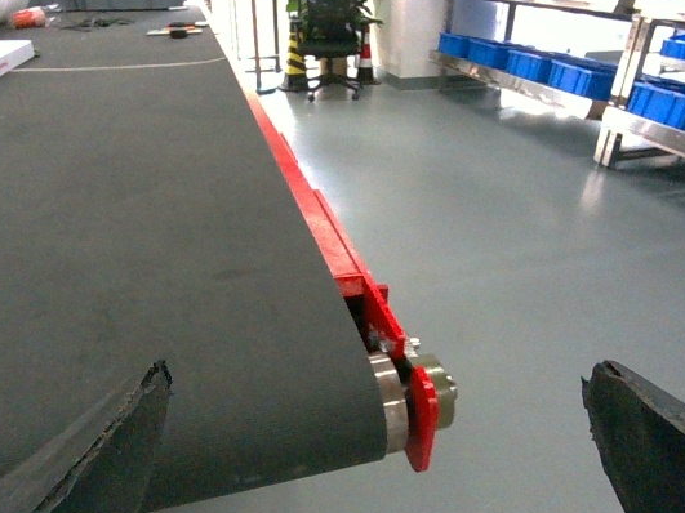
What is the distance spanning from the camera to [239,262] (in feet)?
1.799

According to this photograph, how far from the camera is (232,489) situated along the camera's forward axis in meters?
0.374

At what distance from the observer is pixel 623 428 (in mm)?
89

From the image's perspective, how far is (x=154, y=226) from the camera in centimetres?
61.9

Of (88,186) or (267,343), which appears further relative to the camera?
(88,186)

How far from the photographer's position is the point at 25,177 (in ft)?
2.442

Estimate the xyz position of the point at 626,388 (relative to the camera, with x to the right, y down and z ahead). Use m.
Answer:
(0.049, 0.023, 0.090)

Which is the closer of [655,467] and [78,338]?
[655,467]

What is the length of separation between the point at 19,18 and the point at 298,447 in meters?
2.384

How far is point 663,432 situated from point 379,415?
337 mm

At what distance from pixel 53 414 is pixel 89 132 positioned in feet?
2.320

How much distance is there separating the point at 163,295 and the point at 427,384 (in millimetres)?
262

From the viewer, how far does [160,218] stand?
2.093 feet

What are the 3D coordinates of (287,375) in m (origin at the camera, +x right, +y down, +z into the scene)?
(-0.044, 0.094, 0.407)

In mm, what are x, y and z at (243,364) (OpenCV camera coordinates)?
(-80, 87, 415)

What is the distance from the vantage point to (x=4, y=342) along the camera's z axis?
16.78 inches

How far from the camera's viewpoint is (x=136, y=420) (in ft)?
0.272

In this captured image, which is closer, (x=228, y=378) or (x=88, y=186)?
(x=228, y=378)

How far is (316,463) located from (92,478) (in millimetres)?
348

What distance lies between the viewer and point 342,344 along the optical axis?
1.439 ft

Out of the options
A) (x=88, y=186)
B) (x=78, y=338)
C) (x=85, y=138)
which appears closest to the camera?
(x=78, y=338)

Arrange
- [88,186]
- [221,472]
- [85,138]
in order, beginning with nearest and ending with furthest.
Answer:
1. [221,472]
2. [88,186]
3. [85,138]

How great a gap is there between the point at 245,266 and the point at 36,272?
21.3 centimetres
